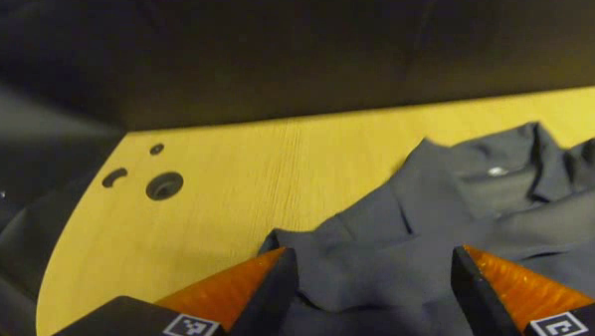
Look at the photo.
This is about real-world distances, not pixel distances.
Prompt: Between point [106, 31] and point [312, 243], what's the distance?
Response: 13.4 in

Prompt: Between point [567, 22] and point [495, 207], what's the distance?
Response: 11.5 in

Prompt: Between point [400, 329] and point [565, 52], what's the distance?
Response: 17.6 in

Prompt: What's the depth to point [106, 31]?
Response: 11.5 in

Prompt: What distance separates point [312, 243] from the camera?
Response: 10.8 in

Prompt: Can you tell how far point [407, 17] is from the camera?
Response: 11.2 in

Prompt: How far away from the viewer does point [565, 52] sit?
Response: 11.8 in

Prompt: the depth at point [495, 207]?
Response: 10.5 in

